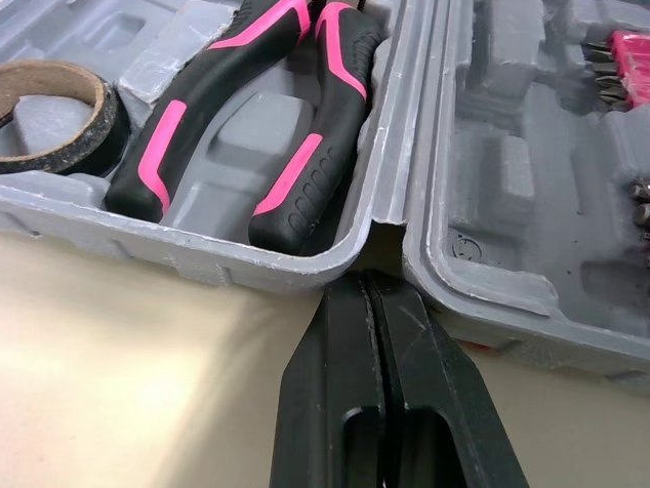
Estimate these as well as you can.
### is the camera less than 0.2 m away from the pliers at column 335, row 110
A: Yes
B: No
A

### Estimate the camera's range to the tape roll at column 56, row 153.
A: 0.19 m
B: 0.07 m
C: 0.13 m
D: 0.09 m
D

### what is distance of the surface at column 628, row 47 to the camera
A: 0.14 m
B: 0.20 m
A

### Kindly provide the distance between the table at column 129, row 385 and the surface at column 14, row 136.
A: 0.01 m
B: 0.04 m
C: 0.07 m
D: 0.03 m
C

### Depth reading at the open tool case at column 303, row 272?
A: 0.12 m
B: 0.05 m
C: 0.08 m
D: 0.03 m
C

